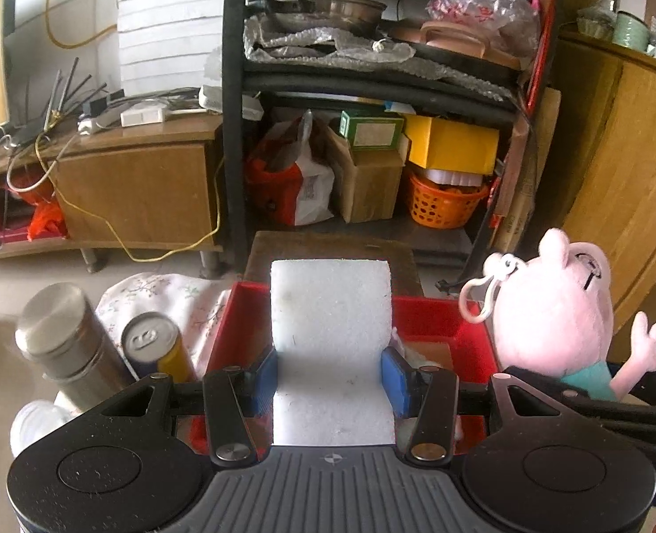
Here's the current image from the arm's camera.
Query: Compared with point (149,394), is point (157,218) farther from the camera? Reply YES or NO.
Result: YES
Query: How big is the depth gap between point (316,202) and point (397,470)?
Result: 71.3 cm
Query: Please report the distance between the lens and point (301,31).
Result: 45.3 cm
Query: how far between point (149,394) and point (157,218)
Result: 68.3 cm
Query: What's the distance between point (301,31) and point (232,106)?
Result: 17.8 cm
